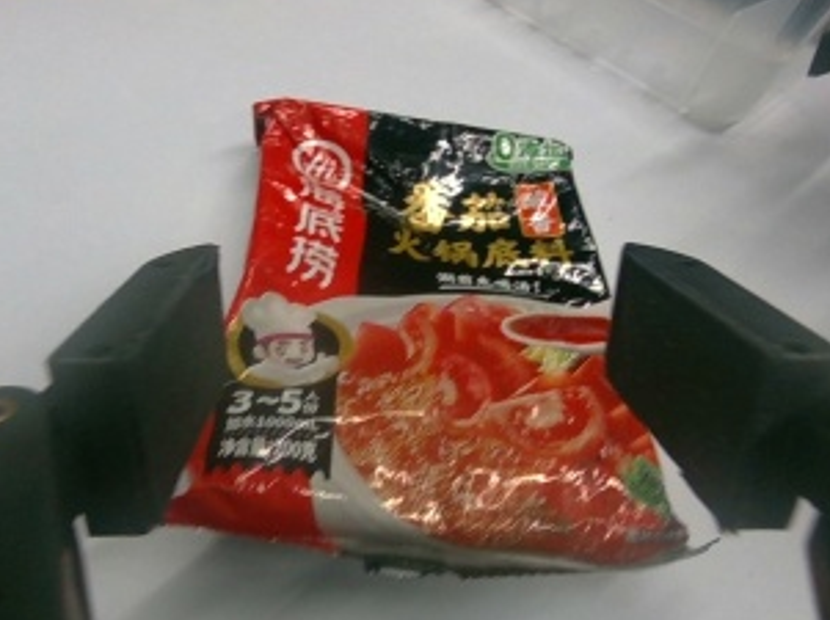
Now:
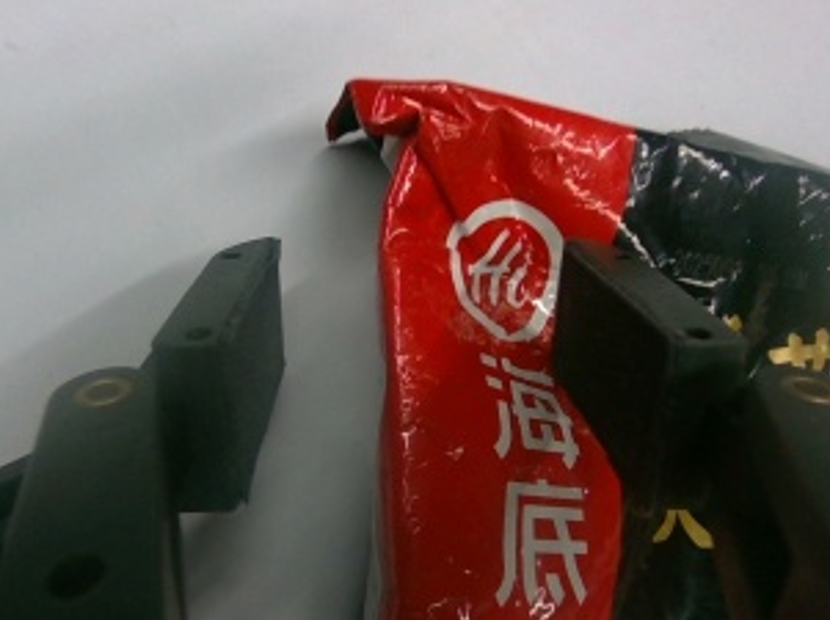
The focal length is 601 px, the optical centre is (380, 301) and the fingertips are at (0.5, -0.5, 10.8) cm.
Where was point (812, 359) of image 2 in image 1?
[486, 203]
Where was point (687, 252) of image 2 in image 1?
[399, 153]
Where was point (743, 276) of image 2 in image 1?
[433, 165]
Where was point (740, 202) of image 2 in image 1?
[422, 134]
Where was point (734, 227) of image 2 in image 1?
[423, 144]
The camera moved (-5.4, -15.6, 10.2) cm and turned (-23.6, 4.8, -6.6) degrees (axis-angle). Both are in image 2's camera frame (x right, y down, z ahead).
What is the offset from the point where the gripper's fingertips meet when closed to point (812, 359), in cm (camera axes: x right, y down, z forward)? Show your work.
Match in image 1: (486, 203)
Lens distortion: small
Without the rotation = (486, 203) rotated by (23.6, -4.8, 6.6) degrees = (475, -70)
Parallax in y = -70 − 359 = -429 px
Pixels from centre = -70 − 301 = -371 px
Depth = (focal length × move down − pixels from centre × move ahead) ÷ parallax = (601 × (-15.6) − (-371) × 10.2) ÷ (-429) = (-9375.6 − (-3784.2)) ÷ (-429) = -5591.4 ÷ (-429) = 13.0 cm
Right of the camera = (x − centre x) × depth ÷ focal length = (812 − 380) × 13.0 ÷ 601 = 9.3 cm
Down from the camera = (y − centre y) × depth ÷ focal length = (359 − 301) × 13.0 ÷ 601 = 1.3 cm
Offset = (right, down, depth) − fingertips = (9.3, 1.3, 13.0) − (0.5, -0.5, 10.8) = (8.8, 1.8, 2.2) cm
Between the fingers? no
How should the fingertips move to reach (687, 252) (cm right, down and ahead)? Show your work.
Match in image 1: (399, 153)
Lens distortion: small
Without the rotation = (399, 153) rotated by (23.6, -4.8, 6.6) degrees = (384, -157)
Parallax in y = -157 − 252 = -409 px
Pixels from centre = -157 − 301 = -458 px
Depth = (focal length × move down − pixels from centre × move ahead) ÷ parallax = (601 × (-15.6) − (-458) × 10.2) ÷ (-409) = (-9375.6 − (-4671.6)) ÷ (-409) = -4704 ÷ (-409) = 11.5 cm
Right of the camera = (x − centre x) × depth ÷ focal length = (687 − 380) × 11.5 ÷ 601 = 5.9 cm
Down from the camera = (y − centre y) × depth ÷ focal length = (252 − 301) × 11.5 ÷ 601 = -0.9 cm
Offset = (right, down, depth) − fingertips = (5.9, -0.9, 11.5) − (0.5, -0.5, 10.8) = (5.4, -0.4, 0.7) cm
Between the fingers? no
